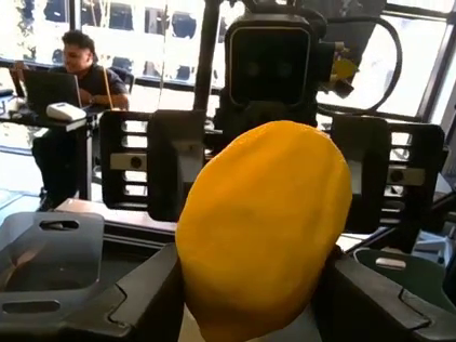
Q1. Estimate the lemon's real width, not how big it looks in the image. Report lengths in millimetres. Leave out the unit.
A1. 38

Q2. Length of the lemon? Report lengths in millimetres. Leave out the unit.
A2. 65

